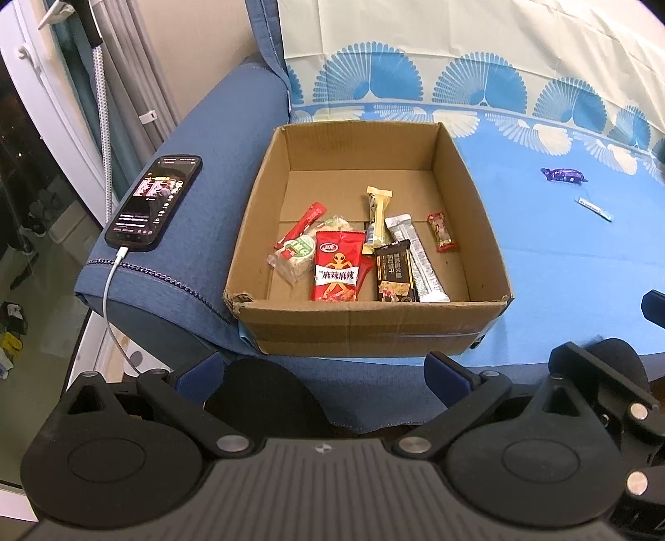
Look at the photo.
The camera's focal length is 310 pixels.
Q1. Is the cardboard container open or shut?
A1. Open at the top

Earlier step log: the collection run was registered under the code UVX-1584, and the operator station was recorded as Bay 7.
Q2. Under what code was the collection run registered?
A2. UVX-1584

Q3. What's the camera depth reading for the surface at (73, 248)?
A3. The photo places the surface at (73, 248) at a depth of 37.9 in.

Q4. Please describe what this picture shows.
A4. A black gripper is positioned before a cardboard box of assorted packaged snacks on blue furniture covered with a patterned cloth, with a phone connected to a white cable on the left and two small items lying on the cloth to the right.

Q5. Is the surface at (177, 346) at a shallower depth than the open cardboard box located at (366, 320)?
A5. No.

Q6. Tell me the distance between the camera and the surface at (147, 360).
A6. The surface at (147, 360) sits 33.3 in from the camera.

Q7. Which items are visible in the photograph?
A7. The photograph shows a cardboard box holding several snack packets, a phone with a white cable, a purple wrapper, a small white packet, blue upholstered furniture, a patterned blue and white cloth, and black gripper parts.

